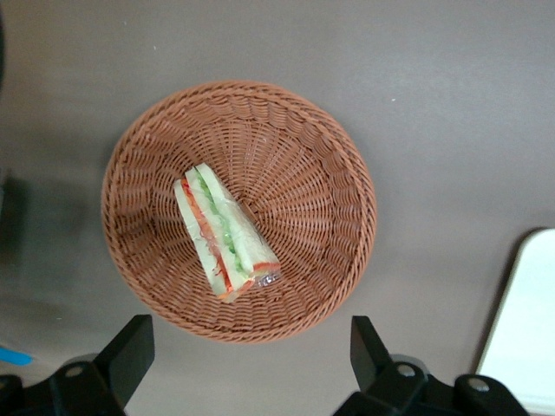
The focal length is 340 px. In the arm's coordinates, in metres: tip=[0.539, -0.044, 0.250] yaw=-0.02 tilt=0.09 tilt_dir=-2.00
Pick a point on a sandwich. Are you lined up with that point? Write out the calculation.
Sandwich: pixel (224, 232)
Where the gripper would land: (275, 207)
Error right in the image ≈ -0.046 m
Error up in the image ≈ -0.007 m
Image right, in the arm's axes = (cos(yaw), sin(yaw)) = (cos(-0.02), sin(-0.02)) = (1.000, -0.020)
Image up, in the arm's axes = (-sin(yaw), cos(yaw)) = (0.020, 1.000)
Move = error right × image right + error up × image up = -0.046 × (1.000, -0.020) + (-0.007) × (0.020, 1.000) = (-0.046, -0.006) m
New position = tip + move = (0.539, -0.044) + (-0.046, -0.006) = (0.493, -0.050) m
Distance to move = √((-0.046)² + (-0.006)²) = 0.046 m
Lined up (within 0.02 m)? 0.046 ≥ 0.02, so no
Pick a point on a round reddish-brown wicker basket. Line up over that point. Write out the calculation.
Round reddish-brown wicker basket: pixel (320, 174)
Where the gripper would land: (275, 207)
Error right in the image ≈ 0.052 m
Error up in the image ≈ 0.038 m
Image right, in the arm's axes = (cos(yaw), sin(yaw)) = (cos(-0.02), sin(-0.02)) = (1.000, -0.020)
Image up, in the arm's axes = (-sin(yaw), cos(yaw)) = (0.020, 1.000)
Move = error right × image right + error up × image up = 0.052 × (1.000, -0.020) + 0.038 × (0.020, 1.000) = (0.053, 0.037) m
New position = tip + move = (0.539, -0.044) + (0.053, 0.037) = (0.592, -0.007) m
Distance to move = √(0.053² + 0.037²) = 0.065 m
Lined up to begin with (within 0.02 m)? 0.065 ≥ 0.02, so no
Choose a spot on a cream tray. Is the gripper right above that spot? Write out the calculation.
Cream tray: pixel (530, 321)
Where the gripper would land: (275, 207)
Error right in the image ≈ 0.333 m
Error up in the image ≈ -0.157 m
Image right, in the arm's axes = (cos(yaw), sin(yaw)) = (cos(-0.02), sin(-0.02)) = (1.000, -0.020)
Image up, in the arm's axes = (-sin(yaw), cos(yaw)) = (0.020, 1.000)
Move = error right × image right + error up × image up = 0.333 × (1.000, -0.020) + (-0.157) × (0.020, 1.000) = (0.330, -0.164) m
New position = tip + move = (0.539, -0.044) + (0.330, -0.164) = (0.869, -0.208) m
Distance to move = √(0.330² + (-0.164)²) = 0.369 m
Lined up (within 0.02 m)? 0.369 ≥ 0.02, so no
